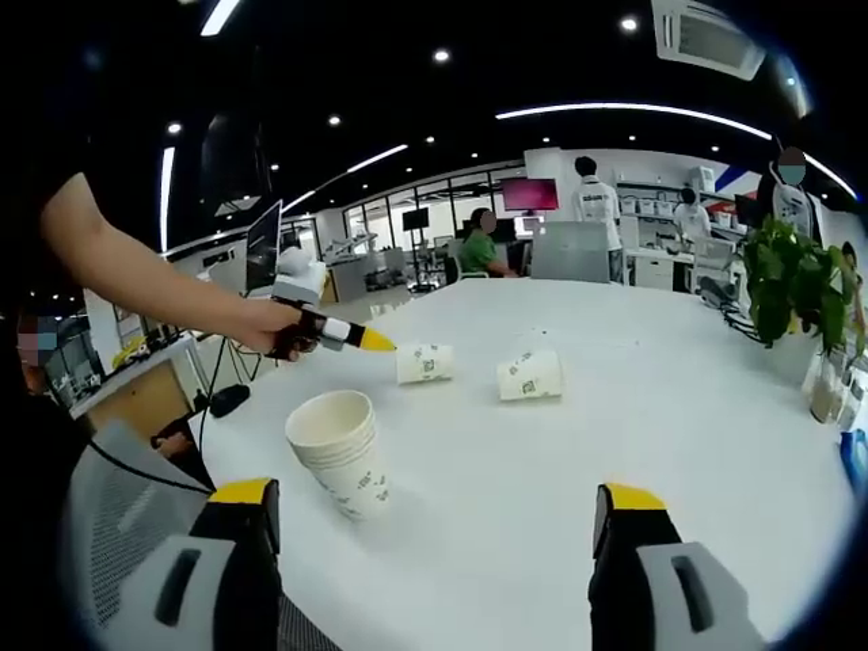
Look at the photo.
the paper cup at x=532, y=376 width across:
5 centimetres.
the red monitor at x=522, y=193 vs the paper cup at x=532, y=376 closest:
The paper cup.
